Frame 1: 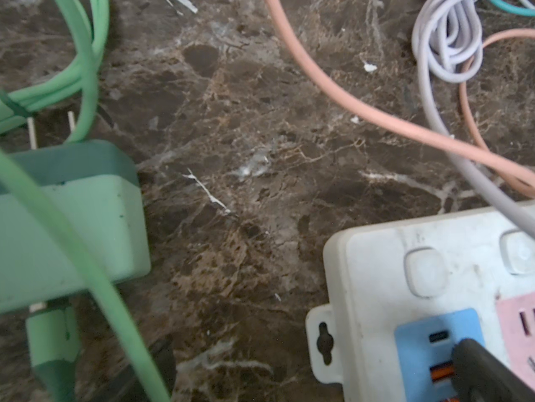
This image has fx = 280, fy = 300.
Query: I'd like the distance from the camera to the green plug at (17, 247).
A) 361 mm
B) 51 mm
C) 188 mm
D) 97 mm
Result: D
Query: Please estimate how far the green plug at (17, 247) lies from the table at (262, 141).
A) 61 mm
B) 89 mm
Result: B
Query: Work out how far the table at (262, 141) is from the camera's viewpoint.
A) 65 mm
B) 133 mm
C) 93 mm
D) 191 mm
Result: B
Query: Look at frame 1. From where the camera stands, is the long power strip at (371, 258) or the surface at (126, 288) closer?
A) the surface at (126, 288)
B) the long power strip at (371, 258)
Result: B
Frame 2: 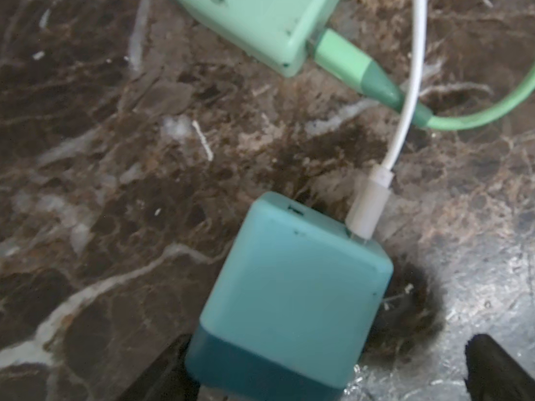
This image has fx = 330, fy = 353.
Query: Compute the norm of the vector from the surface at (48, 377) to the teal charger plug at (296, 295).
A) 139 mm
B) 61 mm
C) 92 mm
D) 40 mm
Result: C
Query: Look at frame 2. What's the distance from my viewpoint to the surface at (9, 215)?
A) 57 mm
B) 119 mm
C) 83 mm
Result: B
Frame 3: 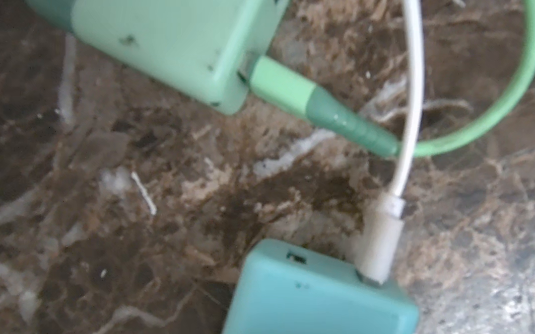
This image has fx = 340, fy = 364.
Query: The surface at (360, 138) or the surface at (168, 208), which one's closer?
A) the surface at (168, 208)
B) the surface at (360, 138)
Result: B
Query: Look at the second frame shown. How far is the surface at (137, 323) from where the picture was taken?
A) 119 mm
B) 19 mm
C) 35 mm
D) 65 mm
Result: A
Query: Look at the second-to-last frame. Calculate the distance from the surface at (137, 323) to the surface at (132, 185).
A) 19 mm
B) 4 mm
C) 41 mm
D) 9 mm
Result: C
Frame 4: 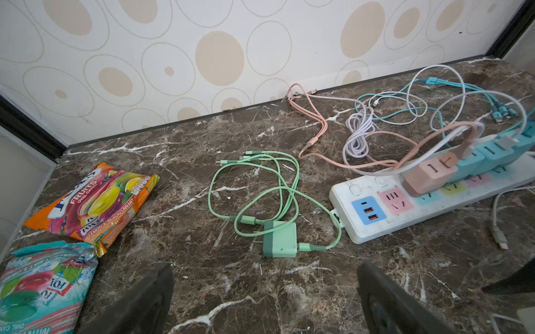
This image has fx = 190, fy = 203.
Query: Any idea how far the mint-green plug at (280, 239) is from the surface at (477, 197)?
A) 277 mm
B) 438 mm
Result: A
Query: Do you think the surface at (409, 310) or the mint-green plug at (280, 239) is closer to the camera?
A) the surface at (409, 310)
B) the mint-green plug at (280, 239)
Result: A
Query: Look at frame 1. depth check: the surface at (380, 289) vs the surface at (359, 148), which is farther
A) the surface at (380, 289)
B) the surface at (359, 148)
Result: B
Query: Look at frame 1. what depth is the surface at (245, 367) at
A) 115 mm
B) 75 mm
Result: A
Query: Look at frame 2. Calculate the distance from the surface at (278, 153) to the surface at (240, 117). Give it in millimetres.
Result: 15 mm
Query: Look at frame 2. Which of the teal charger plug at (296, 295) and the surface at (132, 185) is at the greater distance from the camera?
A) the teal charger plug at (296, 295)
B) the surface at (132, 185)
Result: B
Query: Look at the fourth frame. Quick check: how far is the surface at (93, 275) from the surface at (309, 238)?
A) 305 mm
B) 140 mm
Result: A
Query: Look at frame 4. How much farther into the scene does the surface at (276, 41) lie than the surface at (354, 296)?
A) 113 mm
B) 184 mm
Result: B
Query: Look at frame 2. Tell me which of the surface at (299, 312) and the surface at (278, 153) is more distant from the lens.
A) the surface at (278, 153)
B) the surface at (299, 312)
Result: A
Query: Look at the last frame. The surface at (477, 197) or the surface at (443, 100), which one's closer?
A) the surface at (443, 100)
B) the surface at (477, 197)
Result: B
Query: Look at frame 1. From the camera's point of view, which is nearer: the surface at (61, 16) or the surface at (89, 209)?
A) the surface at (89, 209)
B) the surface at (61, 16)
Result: A
